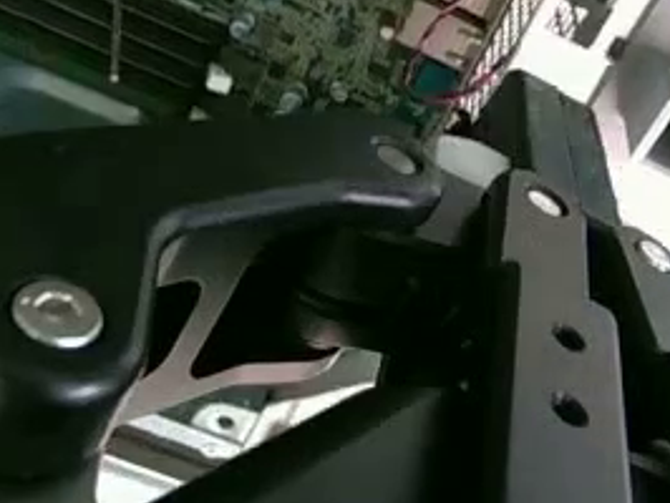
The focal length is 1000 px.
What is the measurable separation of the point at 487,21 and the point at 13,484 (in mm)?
269

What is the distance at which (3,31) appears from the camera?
1.238 ft

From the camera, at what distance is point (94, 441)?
77mm

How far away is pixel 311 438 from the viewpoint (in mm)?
80

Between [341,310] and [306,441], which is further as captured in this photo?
[341,310]

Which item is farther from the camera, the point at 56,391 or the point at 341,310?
the point at 341,310

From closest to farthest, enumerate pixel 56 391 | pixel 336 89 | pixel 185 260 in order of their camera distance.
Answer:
pixel 56 391 < pixel 185 260 < pixel 336 89

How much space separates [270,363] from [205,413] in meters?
0.165

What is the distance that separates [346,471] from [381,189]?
3.8 centimetres

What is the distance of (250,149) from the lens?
0.104m

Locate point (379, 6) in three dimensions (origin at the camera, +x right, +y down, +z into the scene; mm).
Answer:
(16, -87, 351)

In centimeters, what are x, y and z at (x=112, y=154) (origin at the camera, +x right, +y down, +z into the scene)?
(-2.0, -0.9, 9.5)

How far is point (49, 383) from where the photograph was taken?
0.071 m

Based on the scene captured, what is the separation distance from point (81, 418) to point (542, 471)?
33 millimetres

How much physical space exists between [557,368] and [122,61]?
316 millimetres

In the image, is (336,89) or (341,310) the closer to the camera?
(341,310)

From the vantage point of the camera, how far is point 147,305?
8.2 cm

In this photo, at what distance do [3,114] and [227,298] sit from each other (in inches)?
11.16

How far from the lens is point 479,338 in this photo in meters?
0.096

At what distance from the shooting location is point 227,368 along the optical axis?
0.108 metres

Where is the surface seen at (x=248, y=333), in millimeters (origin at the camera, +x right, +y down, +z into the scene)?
(-9, 9, 112)

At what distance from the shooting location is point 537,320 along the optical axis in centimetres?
9.2

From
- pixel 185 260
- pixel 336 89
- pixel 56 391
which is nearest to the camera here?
pixel 56 391
